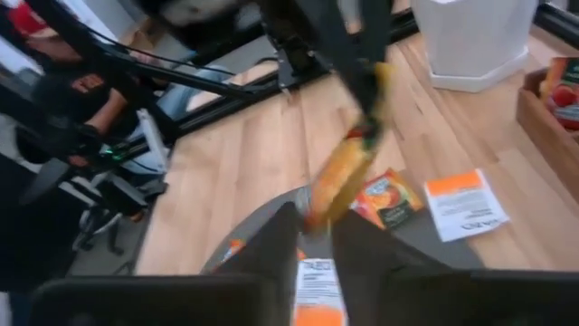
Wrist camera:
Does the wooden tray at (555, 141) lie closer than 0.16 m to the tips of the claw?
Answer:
nope
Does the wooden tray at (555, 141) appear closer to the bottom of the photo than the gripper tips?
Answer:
nope
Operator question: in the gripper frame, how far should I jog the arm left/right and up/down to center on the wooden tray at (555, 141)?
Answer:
0.252 m to the right and 0.023 m down
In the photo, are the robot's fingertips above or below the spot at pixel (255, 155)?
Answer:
below
